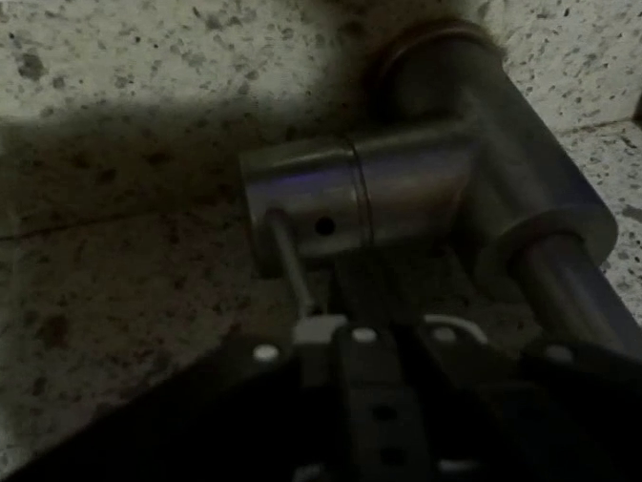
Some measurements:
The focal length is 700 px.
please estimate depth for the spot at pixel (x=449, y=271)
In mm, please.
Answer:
296mm.
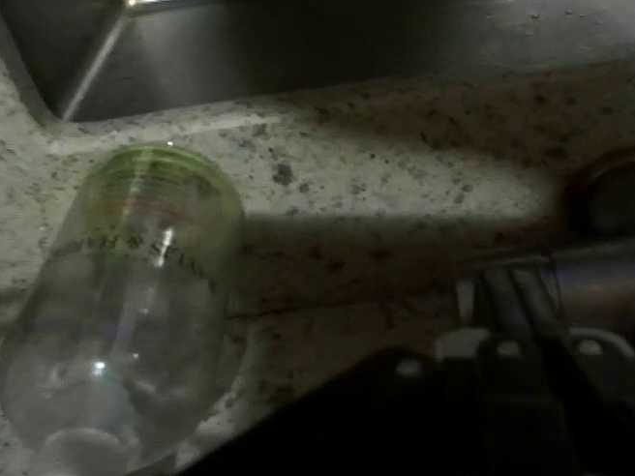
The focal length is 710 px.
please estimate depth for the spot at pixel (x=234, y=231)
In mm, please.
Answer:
324mm.
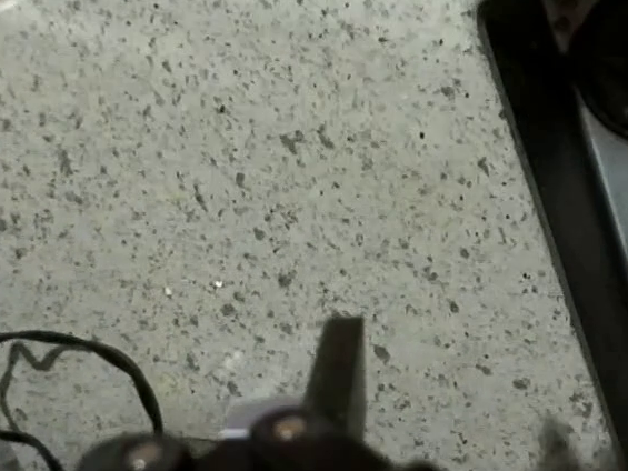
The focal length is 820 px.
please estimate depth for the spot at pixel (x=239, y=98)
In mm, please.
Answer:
434mm.
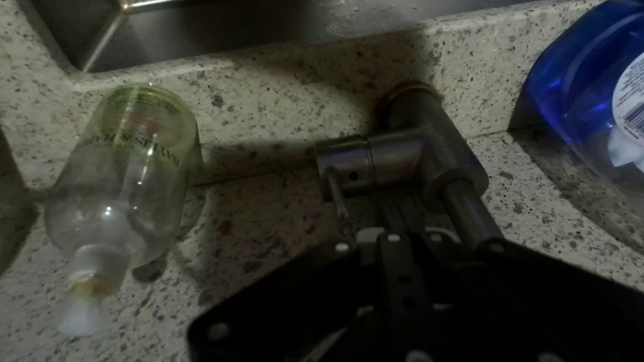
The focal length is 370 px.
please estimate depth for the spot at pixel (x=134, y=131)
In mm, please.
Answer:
237mm.
